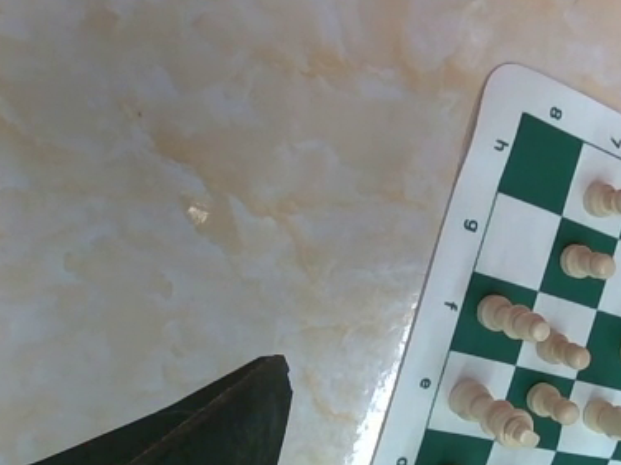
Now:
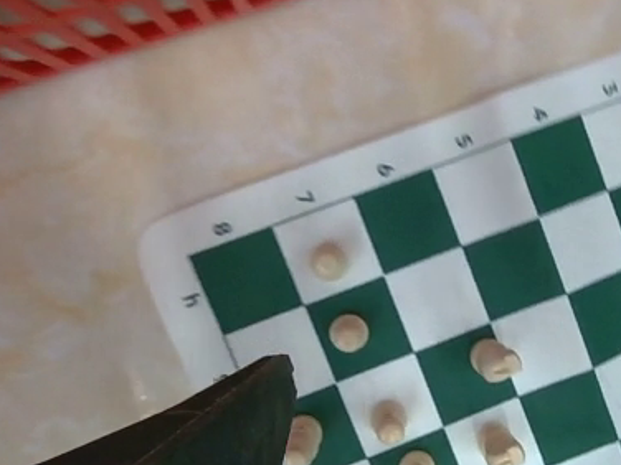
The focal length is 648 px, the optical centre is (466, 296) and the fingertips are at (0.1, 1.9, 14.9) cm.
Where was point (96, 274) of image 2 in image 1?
[448, 63]
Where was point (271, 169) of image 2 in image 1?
[609, 100]
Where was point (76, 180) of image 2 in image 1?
out of view
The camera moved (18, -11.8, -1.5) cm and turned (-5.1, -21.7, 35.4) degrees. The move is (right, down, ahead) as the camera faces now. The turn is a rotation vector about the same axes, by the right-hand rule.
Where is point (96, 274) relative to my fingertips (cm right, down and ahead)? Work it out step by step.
Match in image 1: (448, 63)
Lens distortion: small
Corrected for the turn = (448, 63) rotated by (5.1, 21.7, -35.4) degrees = (528, -25)
Parallax in x = 528 − 96 = 432 px
Pixels from centre = 528 − 466 = 62 px
Depth = (focal length × move right − pixels from centre × move ahead) / parallax = (648 × 18 − 62 × (-1.5)) / 432 = (11664 − (-93)) / 432 = 11757 / 432 = 27.2 cm
Right of the camera = (x − centre x) × depth / focal length = (96 − 466) × 27.2 / 648 = -15.5 cm
Down from the camera = (y − centre y) × depth / focal length = (274 − 296) × 27.2 / 648 = -0.9 cm
Offset = (right, down, depth) − fingertips = (-15.5, -0.9, 27.2) − (0.1, 1.9, 14.9) = (-15.6, -2.8, 12.3) cm
Is that point where the fingertips would close? no
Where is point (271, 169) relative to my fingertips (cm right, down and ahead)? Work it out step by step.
Match in image 1: (609, 100)
Lens distortion: small
Corrected for the turn = (609, 100) rotated by (5.1, 21.7, -35.4) degrees = (701, -129)
Parallax in x = 701 − 271 = 430 px
Pixels from centre = 701 − 466 = 235 px
Depth = (focal length × move right − pixels from centre × move ahead) / parallax = (648 × 18 − 235 × (-1.5)) / 430 = (11664 − (-352.5)) / 430 = 12016.5 / 430 = 27.9 cm
Right of the camera = (x − centre x) × depth / focal length = (271 − 466) × 27.9 / 648 = -8.4 cm
Down from the camera = (y − centre y) × depth / focal length = (169 − 296) × 27.9 / 648 = -5.5 cm
Offset = (right, down, depth) − fingertips = (-8.4, -5.5, 27.9) − (0.1, 1.9, 14.9) = (-8.5, -7.4, 13.0) cm
Is that point where the fingertips would close? no
